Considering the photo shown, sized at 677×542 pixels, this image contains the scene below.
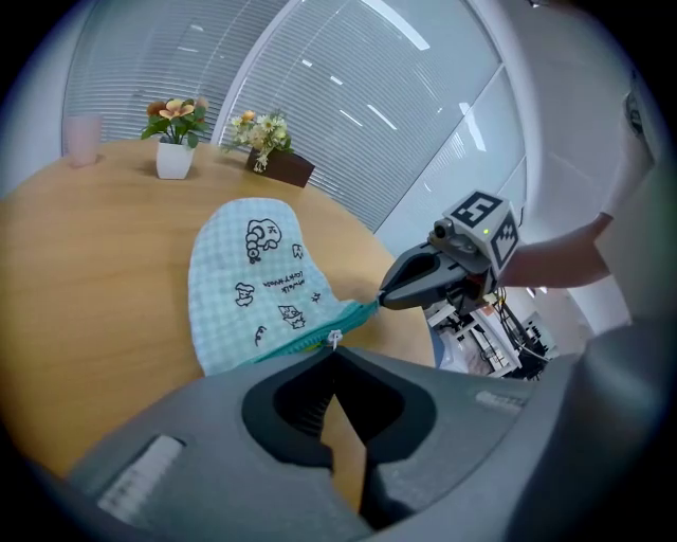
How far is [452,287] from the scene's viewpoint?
7.03 inches

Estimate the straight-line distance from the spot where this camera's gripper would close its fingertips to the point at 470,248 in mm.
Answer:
176

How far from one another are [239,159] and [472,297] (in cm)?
76.2

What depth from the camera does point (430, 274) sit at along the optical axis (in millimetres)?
181

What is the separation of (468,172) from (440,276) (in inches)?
58.97

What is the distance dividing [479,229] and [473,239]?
15 millimetres

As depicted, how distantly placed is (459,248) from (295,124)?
0.826 metres

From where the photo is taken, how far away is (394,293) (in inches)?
7.33

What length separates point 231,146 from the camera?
343 mm

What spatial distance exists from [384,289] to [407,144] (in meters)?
1.010

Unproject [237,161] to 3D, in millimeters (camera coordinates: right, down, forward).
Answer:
(-347, -379, 436)

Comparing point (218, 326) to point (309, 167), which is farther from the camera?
point (309, 167)

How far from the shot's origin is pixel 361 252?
41.8cm

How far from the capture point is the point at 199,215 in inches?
7.30

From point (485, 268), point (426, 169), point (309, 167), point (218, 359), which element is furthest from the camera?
point (426, 169)

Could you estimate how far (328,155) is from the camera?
71.2cm

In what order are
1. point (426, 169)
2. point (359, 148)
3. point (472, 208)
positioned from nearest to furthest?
point (472, 208)
point (359, 148)
point (426, 169)

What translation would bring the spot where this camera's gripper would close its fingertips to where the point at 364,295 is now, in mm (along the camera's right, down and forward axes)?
(39, -9, 167)

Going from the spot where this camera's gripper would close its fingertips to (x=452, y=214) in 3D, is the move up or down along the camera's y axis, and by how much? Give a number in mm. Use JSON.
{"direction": "up", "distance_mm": 132}

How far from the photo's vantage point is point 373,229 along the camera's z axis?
45.76 inches

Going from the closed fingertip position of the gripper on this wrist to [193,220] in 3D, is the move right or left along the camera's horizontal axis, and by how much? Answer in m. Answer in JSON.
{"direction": "left", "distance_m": 0.209}

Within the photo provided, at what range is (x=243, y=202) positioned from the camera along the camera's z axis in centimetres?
14.1

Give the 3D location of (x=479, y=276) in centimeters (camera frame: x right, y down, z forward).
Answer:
(17.4, 0.7, 15.8)

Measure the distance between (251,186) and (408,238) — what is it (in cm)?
132.1

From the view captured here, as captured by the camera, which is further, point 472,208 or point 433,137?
point 433,137

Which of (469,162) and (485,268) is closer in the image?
(485,268)

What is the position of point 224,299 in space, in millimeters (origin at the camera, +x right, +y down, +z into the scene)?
(-105, 26, 129)
